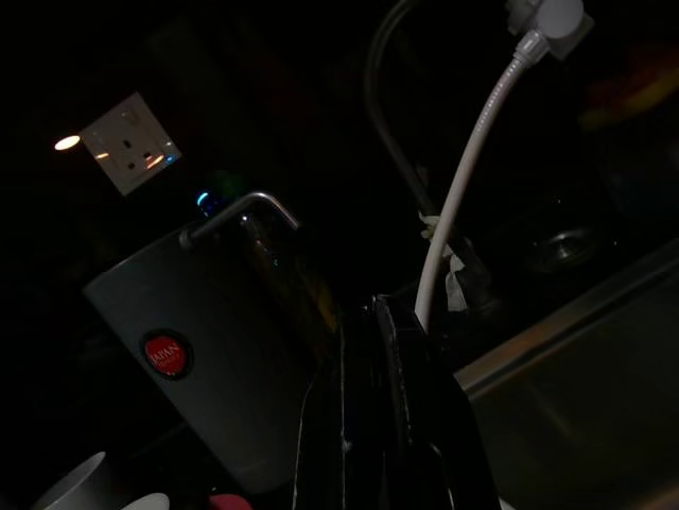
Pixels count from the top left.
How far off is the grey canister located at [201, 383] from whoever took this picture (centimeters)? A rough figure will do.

36

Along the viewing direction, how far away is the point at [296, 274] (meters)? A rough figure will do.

0.43

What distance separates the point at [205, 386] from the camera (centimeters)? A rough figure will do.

36

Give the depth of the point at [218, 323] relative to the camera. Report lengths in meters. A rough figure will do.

0.37

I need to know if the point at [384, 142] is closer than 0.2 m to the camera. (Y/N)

N.

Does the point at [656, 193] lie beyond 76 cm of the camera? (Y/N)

N.

